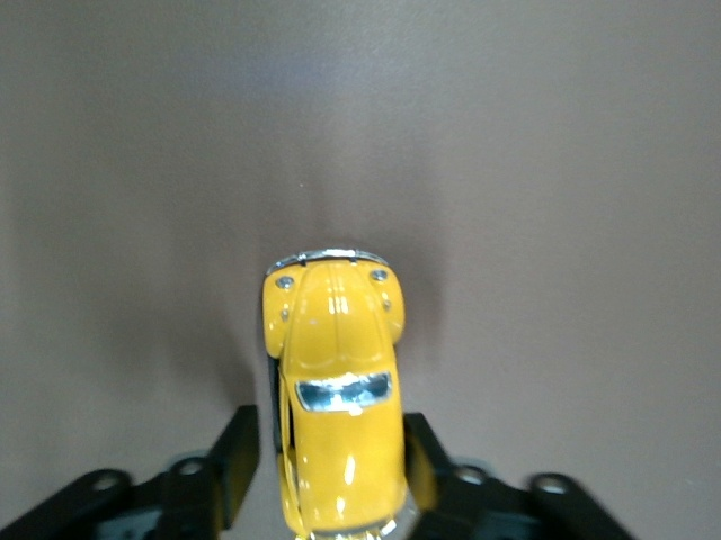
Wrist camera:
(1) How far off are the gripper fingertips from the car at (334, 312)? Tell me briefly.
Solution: The separation between the fingertips and the car at (334, 312) measures 2.5in.
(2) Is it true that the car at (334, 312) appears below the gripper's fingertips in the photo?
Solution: No.
